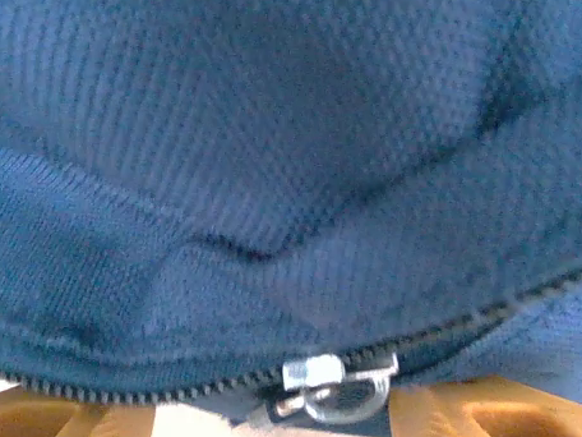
What depth would a depth sensor at the camera report for the surface at (523, 415)?
=> 74 millimeters.
please estimate depth for the surface at (119, 352)
=> 68 millimeters.
Identify the one closer to the camera: the surface at (153, 383) or the surface at (559, 392).
=> The surface at (153, 383).
In terms of depth, which comes first from the camera: the surface at (393, 421) or the surface at (183, 421)?
=> The surface at (393, 421).
